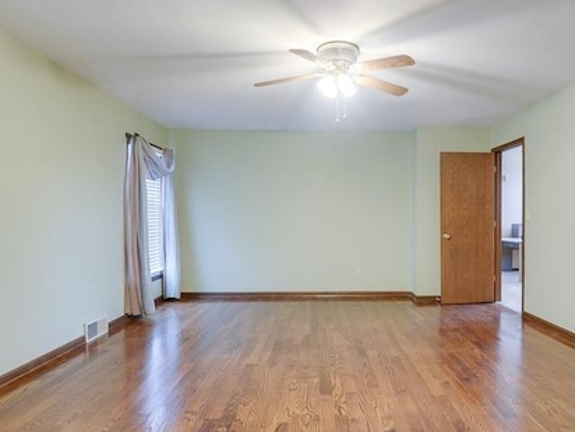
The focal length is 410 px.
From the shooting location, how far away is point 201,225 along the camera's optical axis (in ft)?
19.7

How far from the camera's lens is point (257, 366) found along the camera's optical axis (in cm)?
324

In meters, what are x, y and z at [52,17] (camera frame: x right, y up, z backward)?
(-1.45, 1.24, -2.80)

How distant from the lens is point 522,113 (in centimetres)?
454

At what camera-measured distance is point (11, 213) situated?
314cm

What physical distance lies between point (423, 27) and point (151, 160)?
12.0 feet

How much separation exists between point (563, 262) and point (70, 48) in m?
4.65

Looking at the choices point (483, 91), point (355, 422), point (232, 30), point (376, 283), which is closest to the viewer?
point (355, 422)

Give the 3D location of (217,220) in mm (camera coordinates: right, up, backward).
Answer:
(-966, -70, -5979)

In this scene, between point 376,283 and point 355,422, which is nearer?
point 355,422

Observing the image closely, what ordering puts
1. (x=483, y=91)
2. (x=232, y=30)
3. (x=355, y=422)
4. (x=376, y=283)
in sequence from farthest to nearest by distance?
(x=376, y=283), (x=483, y=91), (x=232, y=30), (x=355, y=422)

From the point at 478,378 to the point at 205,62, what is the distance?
10.4ft

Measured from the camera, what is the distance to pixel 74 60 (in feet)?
11.6

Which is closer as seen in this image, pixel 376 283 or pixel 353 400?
pixel 353 400

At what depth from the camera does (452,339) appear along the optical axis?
3.78 meters

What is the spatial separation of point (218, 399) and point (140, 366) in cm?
97

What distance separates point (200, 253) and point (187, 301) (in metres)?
0.68

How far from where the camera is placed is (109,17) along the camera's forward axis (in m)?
2.73

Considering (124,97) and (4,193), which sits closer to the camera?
(4,193)

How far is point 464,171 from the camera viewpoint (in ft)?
17.5

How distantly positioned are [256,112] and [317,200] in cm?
161

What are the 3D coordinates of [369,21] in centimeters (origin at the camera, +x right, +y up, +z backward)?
(53, 123, -259)

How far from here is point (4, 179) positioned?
122 inches
